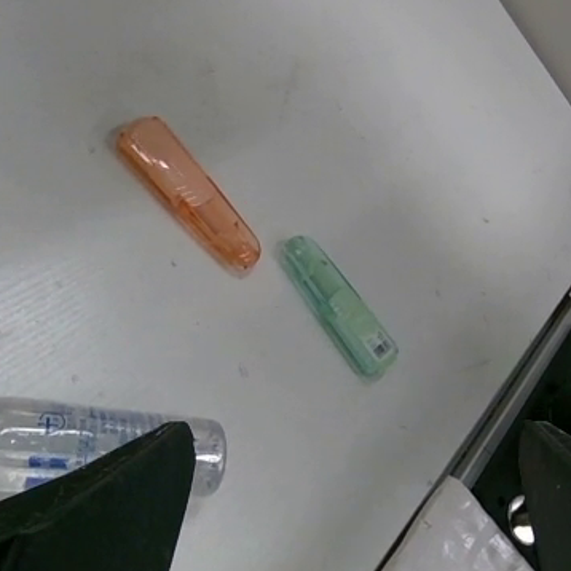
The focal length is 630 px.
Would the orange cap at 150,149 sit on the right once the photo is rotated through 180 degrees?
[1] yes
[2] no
1
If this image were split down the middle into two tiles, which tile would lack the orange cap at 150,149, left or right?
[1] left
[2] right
2
